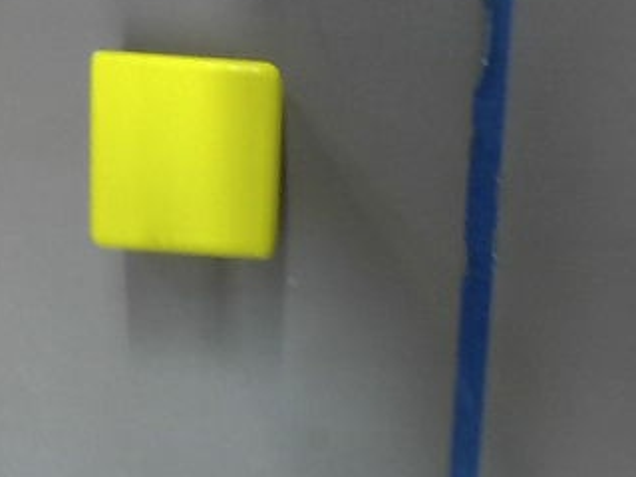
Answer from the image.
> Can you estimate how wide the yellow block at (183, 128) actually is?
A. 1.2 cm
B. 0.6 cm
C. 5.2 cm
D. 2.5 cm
C.
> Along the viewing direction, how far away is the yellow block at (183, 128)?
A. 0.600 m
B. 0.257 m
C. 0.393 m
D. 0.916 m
B.
